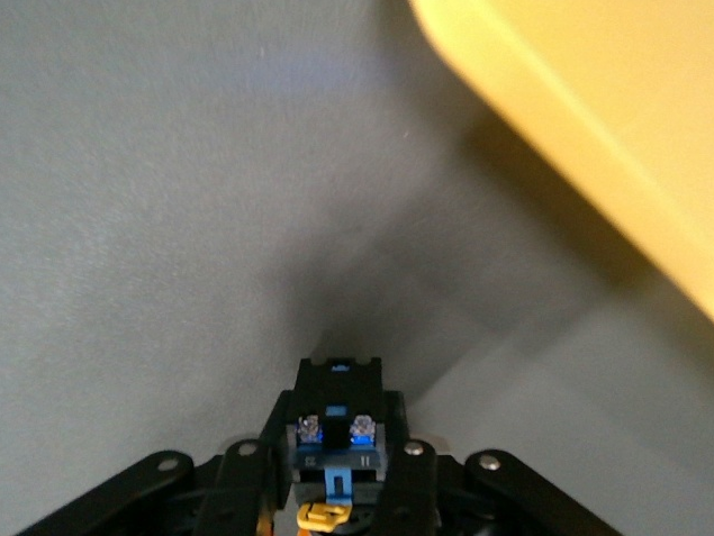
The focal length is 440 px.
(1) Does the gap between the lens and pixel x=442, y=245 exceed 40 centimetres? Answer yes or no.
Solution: no
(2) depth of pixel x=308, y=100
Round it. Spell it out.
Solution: thirteen centimetres
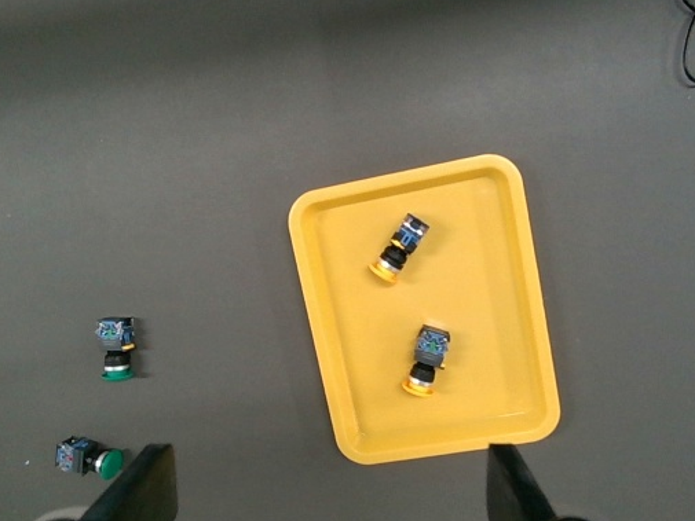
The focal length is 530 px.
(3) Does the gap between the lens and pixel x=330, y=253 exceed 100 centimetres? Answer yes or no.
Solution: no
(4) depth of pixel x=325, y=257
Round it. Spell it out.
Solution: sixty-four centimetres
